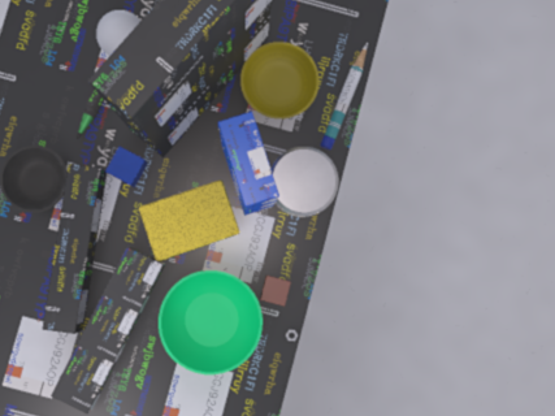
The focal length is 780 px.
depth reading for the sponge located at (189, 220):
93.9 centimetres
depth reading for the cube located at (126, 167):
94.1 centimetres
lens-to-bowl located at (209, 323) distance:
96.5 centimetres
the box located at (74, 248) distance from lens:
91.8 centimetres
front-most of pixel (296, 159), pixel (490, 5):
pixel (296, 159)
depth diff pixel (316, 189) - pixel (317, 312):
-64.9 centimetres
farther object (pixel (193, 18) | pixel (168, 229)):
pixel (168, 229)
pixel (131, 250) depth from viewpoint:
92.9 centimetres
